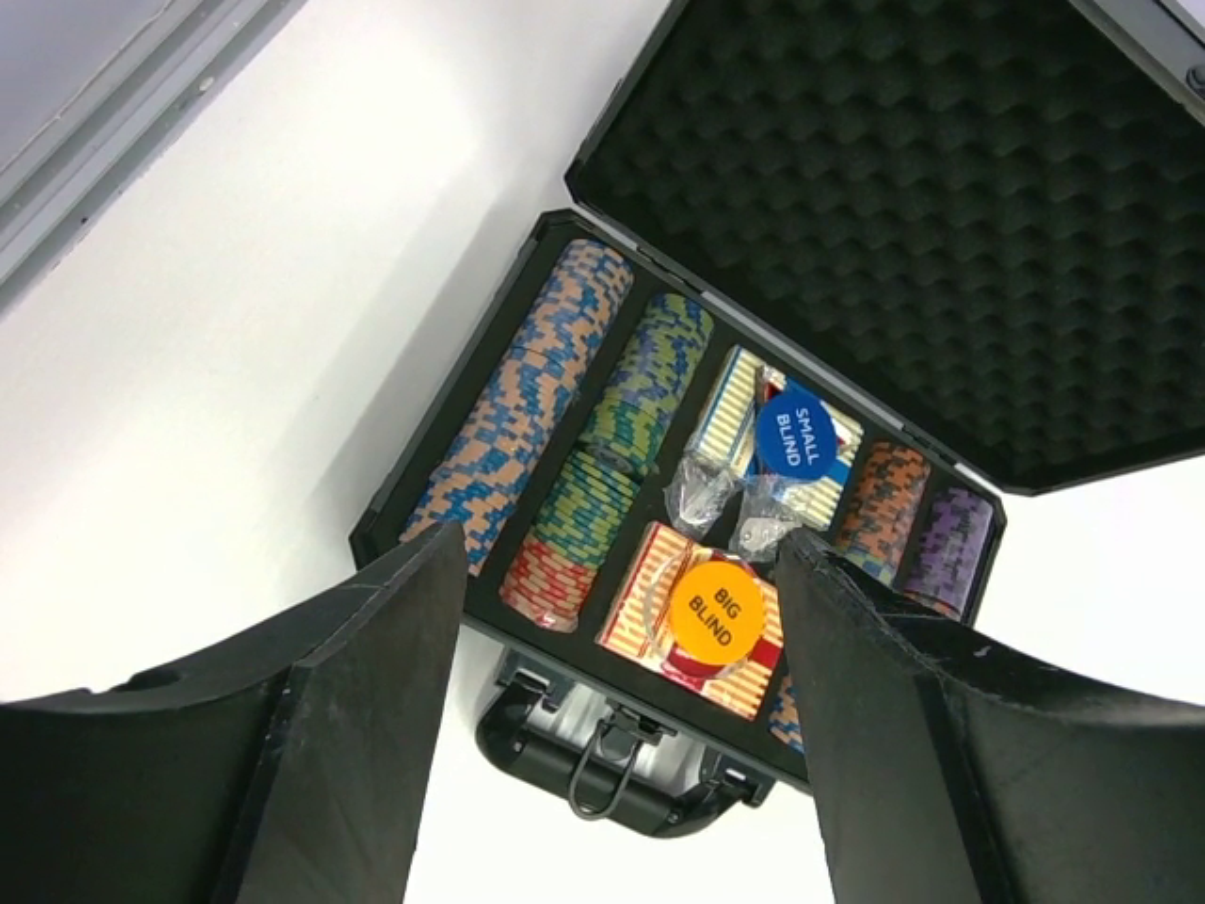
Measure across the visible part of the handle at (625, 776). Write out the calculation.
Real size: about 13.7 cm
Endpoints: (480, 721), (722, 814)
Size in the image = sqrt((722 - 480)^2 + (814 - 721)^2) = 259 px
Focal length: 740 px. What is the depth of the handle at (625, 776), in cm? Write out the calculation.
Depth = focal length * real size / size in the image = 740 * 13.7 / 259 = 39.1 cm
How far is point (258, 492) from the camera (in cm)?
36.0
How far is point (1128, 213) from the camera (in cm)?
28.2
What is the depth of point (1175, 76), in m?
0.224
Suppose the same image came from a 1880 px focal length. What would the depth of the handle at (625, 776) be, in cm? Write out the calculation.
Depth = focal length * real size / size in the image = 1880 * 13.7 / 259 = 99.4 cm
